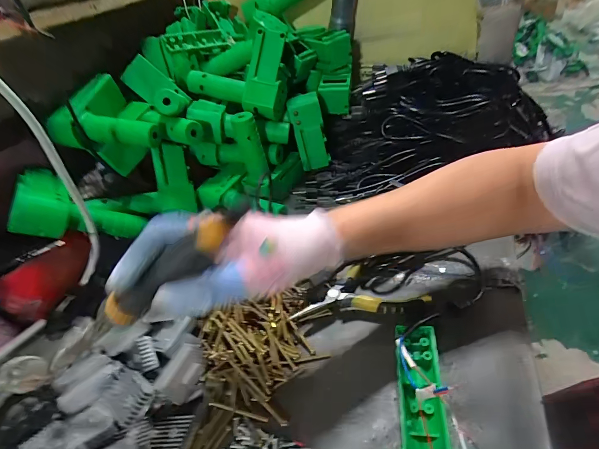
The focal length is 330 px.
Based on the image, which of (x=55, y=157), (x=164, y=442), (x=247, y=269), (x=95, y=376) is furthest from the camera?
(x=55, y=157)

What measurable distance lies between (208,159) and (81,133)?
0.567 feet

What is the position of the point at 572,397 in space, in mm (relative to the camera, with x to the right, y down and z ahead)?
(306, 194, 360)

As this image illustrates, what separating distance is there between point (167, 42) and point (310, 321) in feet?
1.61

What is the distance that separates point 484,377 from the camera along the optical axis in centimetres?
29.0

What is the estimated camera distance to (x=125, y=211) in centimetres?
49.6

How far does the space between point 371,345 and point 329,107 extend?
1.284 ft

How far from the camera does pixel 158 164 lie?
51.4 centimetres

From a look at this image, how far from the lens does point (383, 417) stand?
0.28m

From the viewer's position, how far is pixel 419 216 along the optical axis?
10.50 inches

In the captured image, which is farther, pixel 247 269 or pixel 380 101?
pixel 380 101

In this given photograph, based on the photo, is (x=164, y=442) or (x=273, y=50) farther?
(x=273, y=50)

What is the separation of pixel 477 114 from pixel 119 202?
0.54 m

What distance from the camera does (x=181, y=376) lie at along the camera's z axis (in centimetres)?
30.9

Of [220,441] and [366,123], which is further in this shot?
[366,123]

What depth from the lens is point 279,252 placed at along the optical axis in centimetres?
22.7

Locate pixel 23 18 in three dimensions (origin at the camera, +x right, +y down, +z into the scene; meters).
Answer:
(-0.305, -0.228, 0.381)

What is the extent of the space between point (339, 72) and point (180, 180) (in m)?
0.32

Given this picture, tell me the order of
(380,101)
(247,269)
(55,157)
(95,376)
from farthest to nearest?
(380,101) → (55,157) → (95,376) → (247,269)

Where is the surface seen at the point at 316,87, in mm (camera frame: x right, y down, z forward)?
(31, -246, 600)

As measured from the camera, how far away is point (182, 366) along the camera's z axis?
0.31 m

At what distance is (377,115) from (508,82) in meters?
0.20

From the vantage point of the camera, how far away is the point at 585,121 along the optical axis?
1964mm
